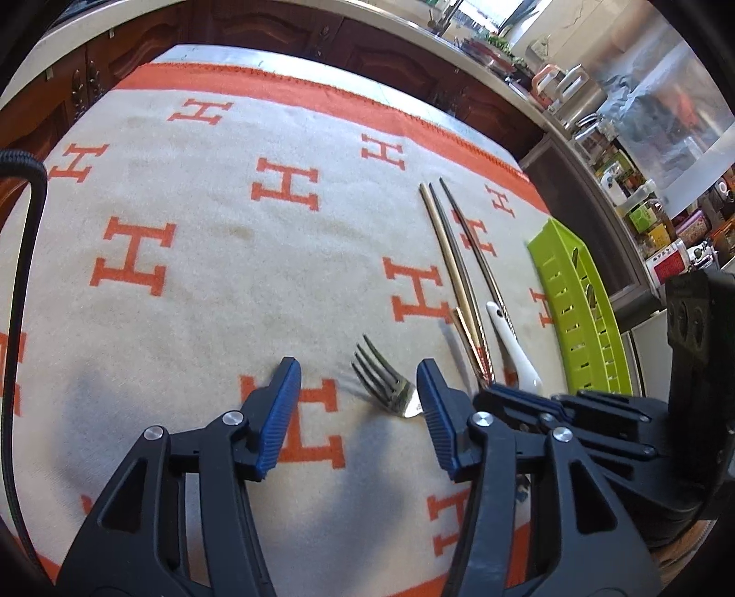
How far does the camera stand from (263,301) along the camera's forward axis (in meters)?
0.146

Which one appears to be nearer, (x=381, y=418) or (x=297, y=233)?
(x=381, y=418)

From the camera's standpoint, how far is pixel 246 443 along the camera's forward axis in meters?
0.071

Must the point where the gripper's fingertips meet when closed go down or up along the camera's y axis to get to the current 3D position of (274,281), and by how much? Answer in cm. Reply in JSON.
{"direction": "up", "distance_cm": 4.0}

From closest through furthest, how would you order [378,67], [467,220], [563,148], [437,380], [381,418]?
[437,380]
[381,418]
[467,220]
[378,67]
[563,148]

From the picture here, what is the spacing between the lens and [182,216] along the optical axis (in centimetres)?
14.6

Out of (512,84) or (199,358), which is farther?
(512,84)

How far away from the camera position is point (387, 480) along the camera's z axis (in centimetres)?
12.6

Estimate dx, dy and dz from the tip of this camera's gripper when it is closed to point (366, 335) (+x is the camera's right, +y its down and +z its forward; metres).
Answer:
(0.004, -0.009, 0.032)

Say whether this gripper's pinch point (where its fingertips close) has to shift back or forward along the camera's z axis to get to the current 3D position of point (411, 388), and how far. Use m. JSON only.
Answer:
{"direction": "forward", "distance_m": 0.025}

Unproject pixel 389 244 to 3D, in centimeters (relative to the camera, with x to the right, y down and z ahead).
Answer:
(2.2, -3.4, 20.5)

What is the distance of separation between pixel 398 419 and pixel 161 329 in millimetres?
133

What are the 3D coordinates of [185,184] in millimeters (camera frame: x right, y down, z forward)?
(-118, -72, 156)

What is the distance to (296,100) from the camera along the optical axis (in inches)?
10.13

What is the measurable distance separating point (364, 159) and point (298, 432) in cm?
23.0

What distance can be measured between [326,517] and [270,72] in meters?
0.444

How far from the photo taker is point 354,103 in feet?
1.007

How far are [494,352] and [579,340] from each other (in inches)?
4.95

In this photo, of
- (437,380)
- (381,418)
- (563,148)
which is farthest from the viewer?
(563,148)

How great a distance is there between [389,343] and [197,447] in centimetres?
12.2

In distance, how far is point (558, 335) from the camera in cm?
25.5

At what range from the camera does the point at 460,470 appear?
0.065 meters

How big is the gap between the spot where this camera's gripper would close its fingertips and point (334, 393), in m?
0.023

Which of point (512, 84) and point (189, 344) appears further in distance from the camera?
point (512, 84)

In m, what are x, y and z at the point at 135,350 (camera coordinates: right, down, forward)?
(-0.109, 0.029, 0.104)

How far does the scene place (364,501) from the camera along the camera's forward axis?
0.116m

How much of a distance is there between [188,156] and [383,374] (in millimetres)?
205
